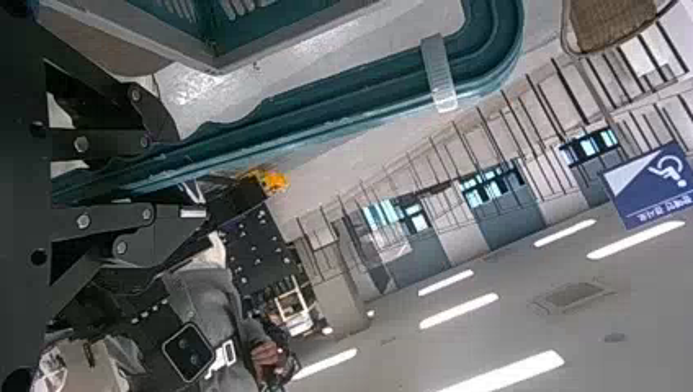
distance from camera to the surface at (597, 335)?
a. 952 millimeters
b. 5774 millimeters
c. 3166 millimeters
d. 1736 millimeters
c. 3166 millimeters
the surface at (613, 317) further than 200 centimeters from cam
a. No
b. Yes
b. Yes
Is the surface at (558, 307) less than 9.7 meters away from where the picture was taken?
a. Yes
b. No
a. Yes
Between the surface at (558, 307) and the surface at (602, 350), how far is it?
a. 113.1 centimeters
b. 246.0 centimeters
a. 113.1 centimeters
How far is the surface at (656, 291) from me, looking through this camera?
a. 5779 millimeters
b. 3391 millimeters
b. 3391 millimeters
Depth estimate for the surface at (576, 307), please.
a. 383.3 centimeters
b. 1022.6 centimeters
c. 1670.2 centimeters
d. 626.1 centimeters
a. 383.3 centimeters
